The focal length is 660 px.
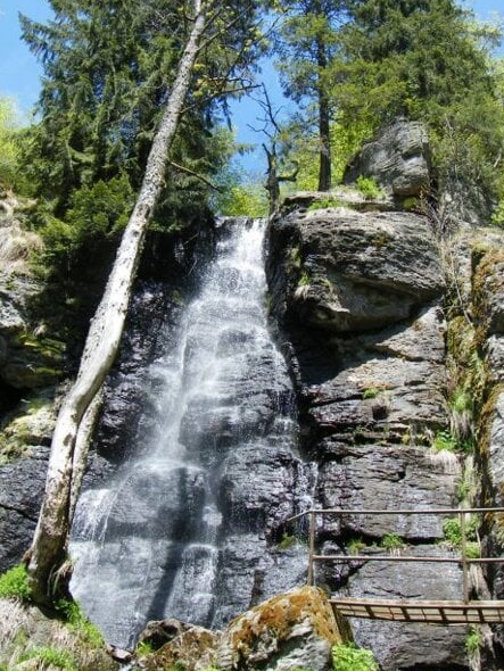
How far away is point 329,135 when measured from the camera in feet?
71.1

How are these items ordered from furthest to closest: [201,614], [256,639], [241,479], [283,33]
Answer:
[283,33], [241,479], [201,614], [256,639]

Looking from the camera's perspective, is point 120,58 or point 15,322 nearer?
point 15,322

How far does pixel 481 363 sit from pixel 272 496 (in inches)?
170

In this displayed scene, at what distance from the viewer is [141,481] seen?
12144 millimetres

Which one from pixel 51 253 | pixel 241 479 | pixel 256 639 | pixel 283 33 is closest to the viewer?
pixel 256 639

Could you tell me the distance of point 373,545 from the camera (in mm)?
10421

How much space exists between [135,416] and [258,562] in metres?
4.41

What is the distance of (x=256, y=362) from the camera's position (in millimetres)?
14407

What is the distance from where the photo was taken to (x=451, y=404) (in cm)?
1240

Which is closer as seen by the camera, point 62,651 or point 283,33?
point 62,651

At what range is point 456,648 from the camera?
8.66 metres

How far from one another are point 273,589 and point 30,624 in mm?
4074

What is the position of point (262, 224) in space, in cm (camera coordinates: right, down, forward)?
(30, -324, 1920)

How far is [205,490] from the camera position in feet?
39.4

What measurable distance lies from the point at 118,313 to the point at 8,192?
10.3 m

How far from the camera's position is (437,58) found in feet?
63.0

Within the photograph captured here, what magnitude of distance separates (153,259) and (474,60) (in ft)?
38.1

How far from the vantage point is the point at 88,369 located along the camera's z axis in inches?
333

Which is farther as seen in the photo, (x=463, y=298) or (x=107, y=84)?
(x=107, y=84)

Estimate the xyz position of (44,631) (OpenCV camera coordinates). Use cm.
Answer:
(-216, 309, 713)

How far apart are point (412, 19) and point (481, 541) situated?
1643cm

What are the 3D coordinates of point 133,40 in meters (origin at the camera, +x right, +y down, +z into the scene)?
(-3.25, -8.12, 17.79)
